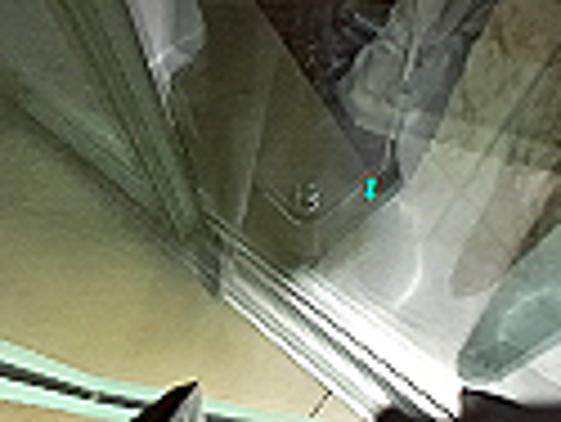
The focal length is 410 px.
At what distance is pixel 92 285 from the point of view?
3.798 feet

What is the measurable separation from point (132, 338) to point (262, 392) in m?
0.379

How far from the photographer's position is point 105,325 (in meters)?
1.109

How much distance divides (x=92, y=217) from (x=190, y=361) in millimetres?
543

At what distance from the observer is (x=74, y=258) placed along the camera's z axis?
1.192 metres

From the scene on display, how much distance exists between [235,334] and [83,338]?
41.1 centimetres

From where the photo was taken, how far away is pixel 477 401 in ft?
0.310

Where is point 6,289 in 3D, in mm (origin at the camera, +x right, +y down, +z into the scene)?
(-766, 221, 1130)

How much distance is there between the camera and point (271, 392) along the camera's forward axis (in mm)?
1060

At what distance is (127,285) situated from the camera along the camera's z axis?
3.831ft

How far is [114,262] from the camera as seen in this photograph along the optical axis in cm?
119.9

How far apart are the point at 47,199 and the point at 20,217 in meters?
0.091

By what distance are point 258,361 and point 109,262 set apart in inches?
20.49

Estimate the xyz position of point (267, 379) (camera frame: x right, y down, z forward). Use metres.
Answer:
(-0.036, 0.447, 1.076)

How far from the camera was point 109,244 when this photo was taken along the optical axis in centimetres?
122.3

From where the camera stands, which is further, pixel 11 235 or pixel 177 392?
pixel 11 235

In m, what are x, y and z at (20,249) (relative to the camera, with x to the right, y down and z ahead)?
(-0.766, 0.113, 1.188)

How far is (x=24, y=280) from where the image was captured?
1.148 meters

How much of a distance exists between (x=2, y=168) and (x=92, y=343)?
0.677m
